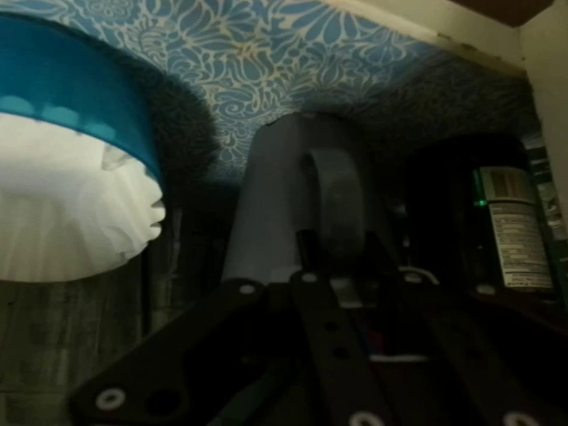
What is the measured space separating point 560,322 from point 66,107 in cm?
15.7

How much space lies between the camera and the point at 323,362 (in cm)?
8.5

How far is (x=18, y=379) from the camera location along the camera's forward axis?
0.288m

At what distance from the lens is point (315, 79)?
0.199 m

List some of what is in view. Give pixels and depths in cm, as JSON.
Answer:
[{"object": "blue patterned shelf", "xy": [252, 64], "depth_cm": 18.8}, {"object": "grey mug", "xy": [267, 195], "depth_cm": 19.4}, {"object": "dark labelled container", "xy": [515, 231], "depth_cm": 22.9}, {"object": "blue bowl", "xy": [21, 60], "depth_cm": 14.4}]

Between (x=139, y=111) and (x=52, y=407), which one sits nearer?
(x=139, y=111)

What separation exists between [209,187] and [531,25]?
20.6 cm

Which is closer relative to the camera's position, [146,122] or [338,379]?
[338,379]

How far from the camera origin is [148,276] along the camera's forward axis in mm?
289

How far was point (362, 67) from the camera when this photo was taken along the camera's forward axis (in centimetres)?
19.3

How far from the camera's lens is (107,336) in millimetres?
284

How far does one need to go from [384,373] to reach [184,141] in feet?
0.622

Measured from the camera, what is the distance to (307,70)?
193 millimetres

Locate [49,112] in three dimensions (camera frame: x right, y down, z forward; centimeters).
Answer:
(-7.7, -3.3, 13.8)

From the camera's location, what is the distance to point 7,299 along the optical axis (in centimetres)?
30.1

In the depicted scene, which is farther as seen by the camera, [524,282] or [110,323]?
[110,323]

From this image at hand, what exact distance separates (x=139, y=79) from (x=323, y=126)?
3.54 inches

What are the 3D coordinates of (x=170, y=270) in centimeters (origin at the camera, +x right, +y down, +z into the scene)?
(-8.4, 4.3, 31.5)
